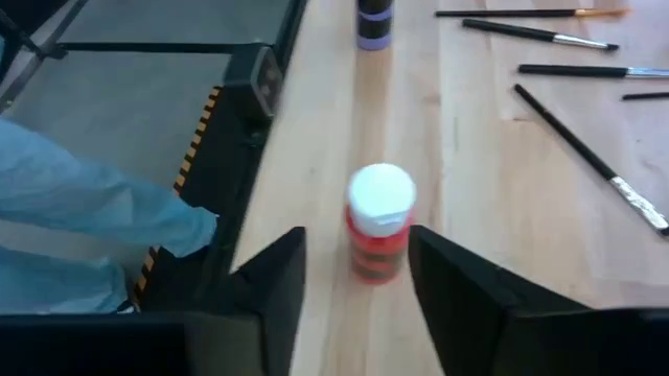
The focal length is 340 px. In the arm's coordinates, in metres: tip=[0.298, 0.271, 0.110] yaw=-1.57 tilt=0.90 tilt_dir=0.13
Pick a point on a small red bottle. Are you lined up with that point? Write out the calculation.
Small red bottle: pixel (378, 226)
Where the gripper would land if lowered vertically: (381, 312)
Gap right in the image ≈ 0.004 m
Gap up in the image ≈ 0.018 m
Image right, in the arm's axes = (cos(yaw), sin(yaw)) = (cos(-1.57), sin(-1.57)) = (0.001, -1.000)
Image up, in the arm's axes = (-sin(yaw), cos(yaw)) = (1.000, 0.001)
Move = gap right × image right + gap up × image up = 0.004 × (0.001, -1.000) + 0.018 × (1.000, 0.001) = (0.018, -0.004) m
Target = tip + move = (0.298, 0.271) + (0.018, -0.004) = (0.316, 0.267) m
Distance to move = √(0.018² + (-0.004)²) = 0.018 m
Lined up (within 0.02 m)? 0.018 < 0.02, so yes
